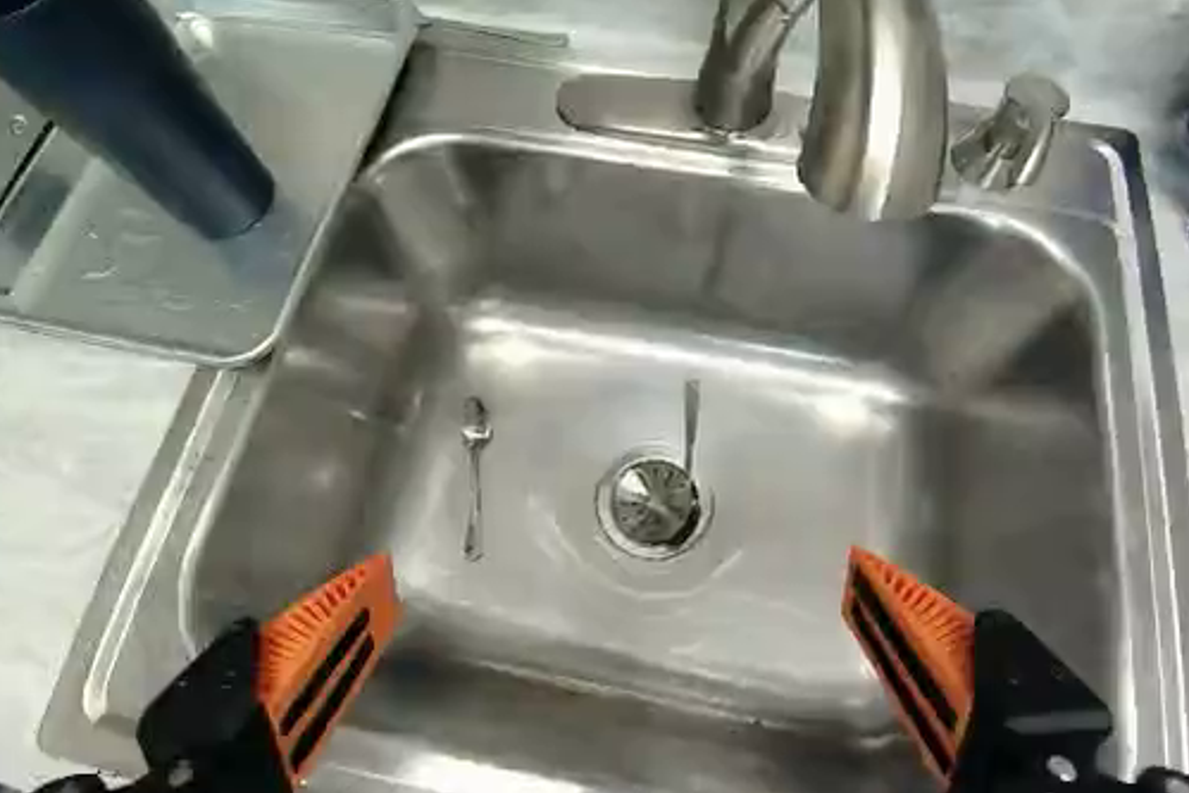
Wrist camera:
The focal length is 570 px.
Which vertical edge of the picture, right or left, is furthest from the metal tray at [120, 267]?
Right.

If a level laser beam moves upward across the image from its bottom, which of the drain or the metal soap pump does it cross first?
The drain.

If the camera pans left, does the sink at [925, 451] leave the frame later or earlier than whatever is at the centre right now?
Earlier.

